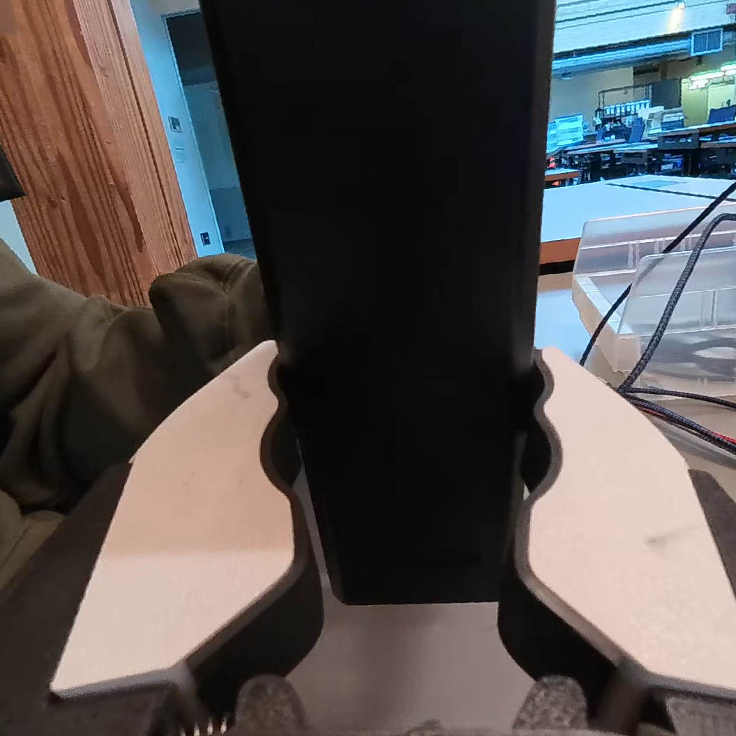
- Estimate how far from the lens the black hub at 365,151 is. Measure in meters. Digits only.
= 0.088
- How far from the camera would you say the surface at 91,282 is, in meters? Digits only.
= 0.862
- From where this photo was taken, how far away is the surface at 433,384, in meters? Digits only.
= 0.109
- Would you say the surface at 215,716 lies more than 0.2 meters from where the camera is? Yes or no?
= no
